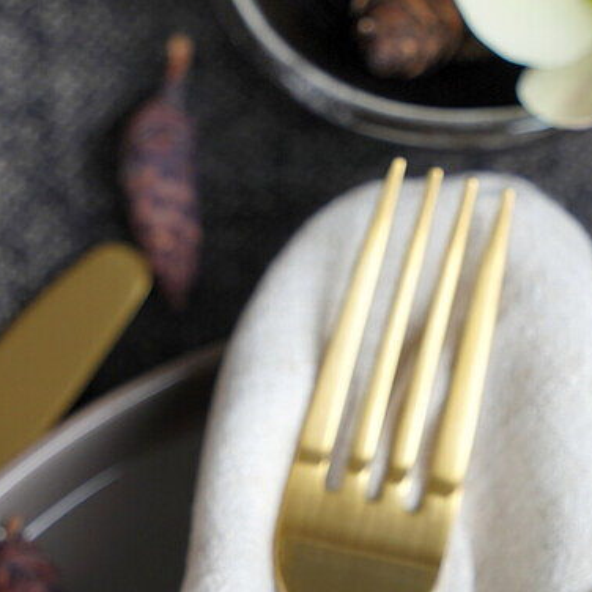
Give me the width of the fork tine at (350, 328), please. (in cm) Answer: 0.4 cm.
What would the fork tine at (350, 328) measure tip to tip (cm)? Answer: 4.4 cm.
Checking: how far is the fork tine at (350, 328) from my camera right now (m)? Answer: 0.253 m.
